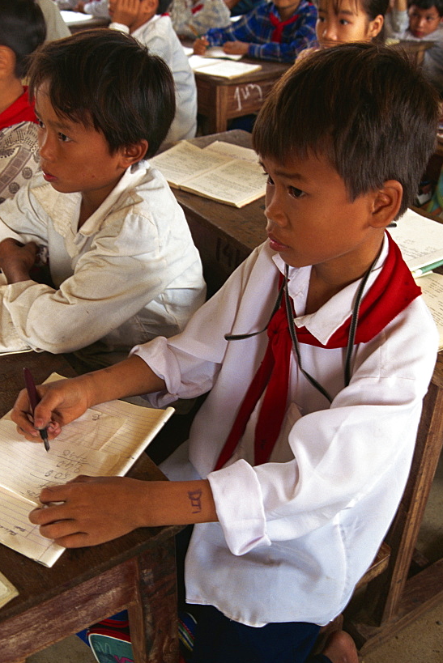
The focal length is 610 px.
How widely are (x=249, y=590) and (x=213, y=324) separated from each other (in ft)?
1.39

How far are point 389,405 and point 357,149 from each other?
1.05 ft

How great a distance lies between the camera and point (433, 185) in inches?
83.1

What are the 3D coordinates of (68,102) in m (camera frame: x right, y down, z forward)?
(-0.27, -0.41, 1.09)

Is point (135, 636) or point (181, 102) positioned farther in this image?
point (181, 102)

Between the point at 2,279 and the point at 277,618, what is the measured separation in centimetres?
87

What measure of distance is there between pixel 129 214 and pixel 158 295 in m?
0.21

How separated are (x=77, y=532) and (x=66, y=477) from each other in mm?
103

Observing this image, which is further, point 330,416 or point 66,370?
point 66,370

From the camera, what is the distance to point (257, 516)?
30.2 inches

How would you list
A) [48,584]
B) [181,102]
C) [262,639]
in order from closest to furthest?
1. [48,584]
2. [262,639]
3. [181,102]

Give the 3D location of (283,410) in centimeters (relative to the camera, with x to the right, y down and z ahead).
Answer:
(10, 12, 95)

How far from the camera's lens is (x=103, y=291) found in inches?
43.9

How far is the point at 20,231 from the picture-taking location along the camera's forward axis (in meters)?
1.45

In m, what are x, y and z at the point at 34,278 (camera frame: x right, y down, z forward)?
(-0.46, -0.13, 1.49)

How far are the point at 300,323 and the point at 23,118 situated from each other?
1.13 metres

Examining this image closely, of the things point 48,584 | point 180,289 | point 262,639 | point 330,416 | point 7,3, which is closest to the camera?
point 48,584

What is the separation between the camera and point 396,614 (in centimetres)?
138

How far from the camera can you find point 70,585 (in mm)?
649

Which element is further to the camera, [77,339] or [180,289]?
[180,289]

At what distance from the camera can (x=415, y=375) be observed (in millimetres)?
769

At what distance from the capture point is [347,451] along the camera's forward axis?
0.76 metres

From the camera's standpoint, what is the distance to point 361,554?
3.01 ft
